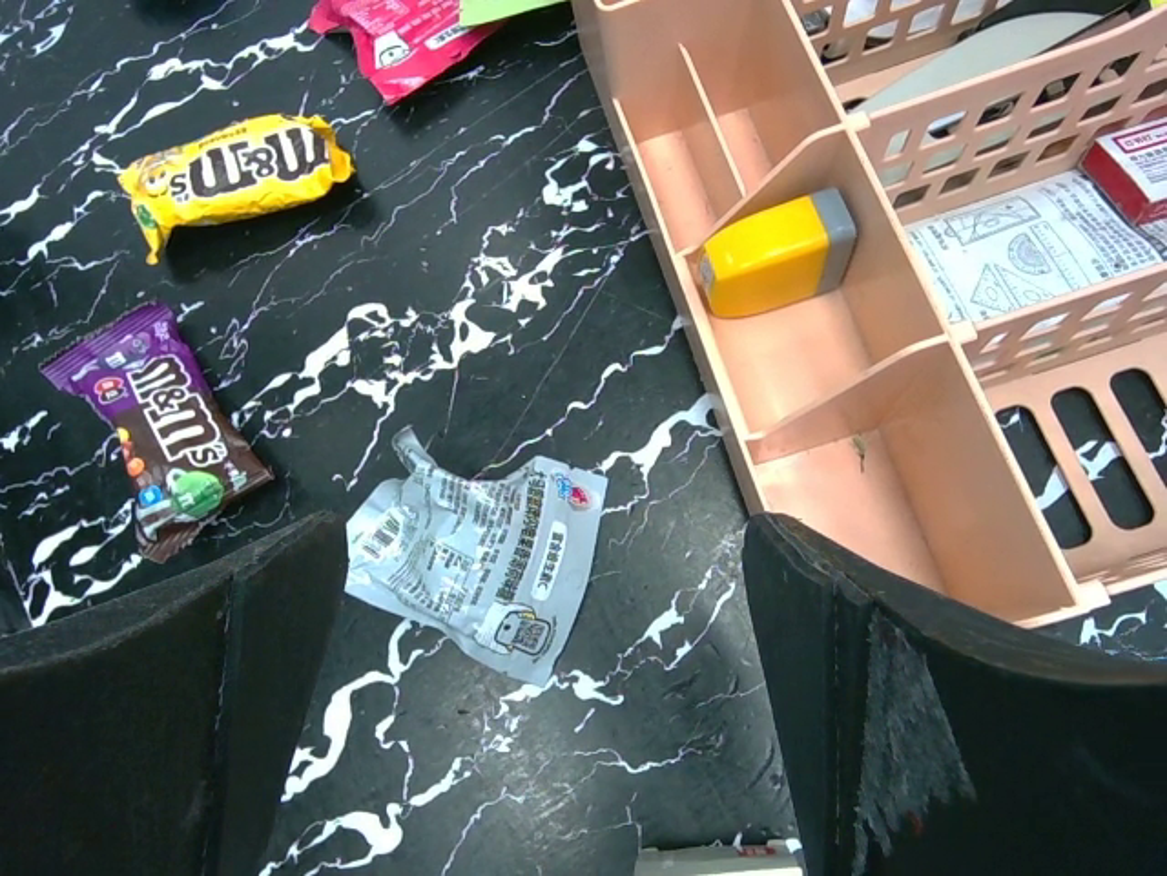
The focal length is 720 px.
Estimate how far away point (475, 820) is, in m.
0.275
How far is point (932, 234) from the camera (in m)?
0.300
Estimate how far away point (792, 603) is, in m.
0.121
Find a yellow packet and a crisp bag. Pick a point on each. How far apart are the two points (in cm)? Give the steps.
Yellow packet: at (261, 165), depth: about 34.9 cm
Crisp bag: at (484, 561), depth: about 27.3 cm
Difference across the image: about 21.7 cm
Depth difference = 34.9 - 27.3 = 7.6 cm
Total distance = sqrt(difference across the image^2 + depth difference^2) = sqrt(21.7^2 + 7.6^2) = 23.0 cm
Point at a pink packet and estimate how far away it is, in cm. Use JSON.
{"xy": [411, 41], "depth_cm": 36.9}
